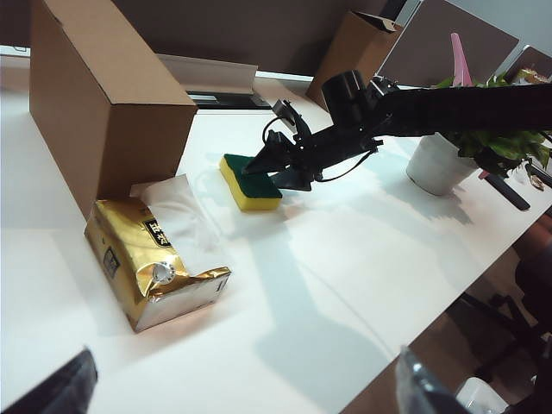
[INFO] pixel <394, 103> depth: 50.7 centimeters
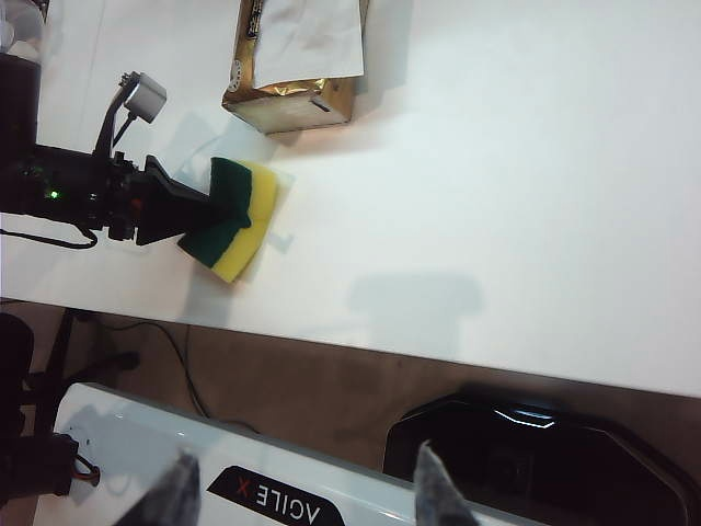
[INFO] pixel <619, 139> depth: 28.6 centimeters
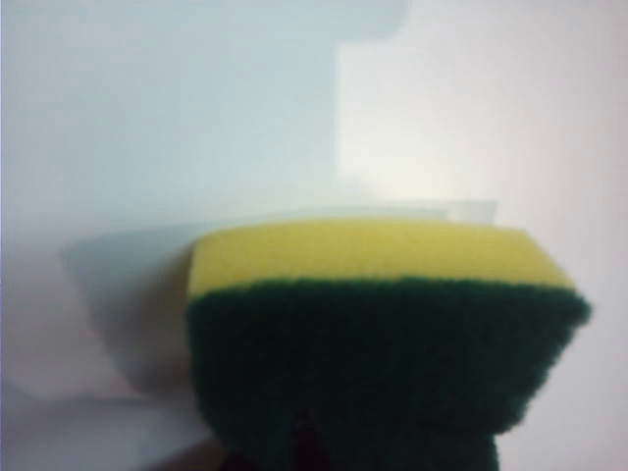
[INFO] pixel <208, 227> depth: 7.8 centimeters
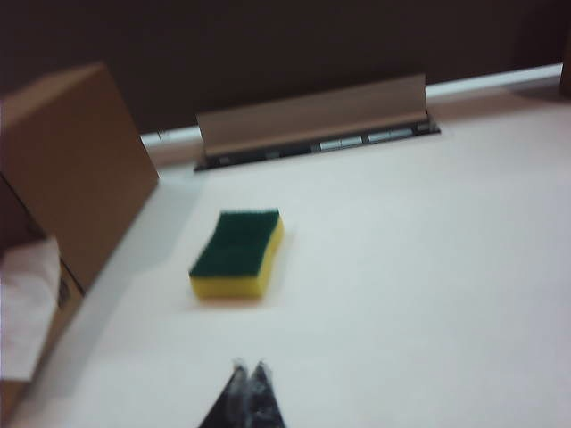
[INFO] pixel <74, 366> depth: 35.7 centimeters
